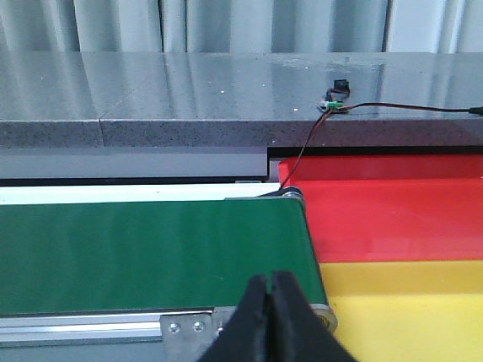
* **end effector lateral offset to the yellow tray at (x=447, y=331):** right by 14.3cm
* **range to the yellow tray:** 34.2cm
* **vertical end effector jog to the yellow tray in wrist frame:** down by 15.5cm
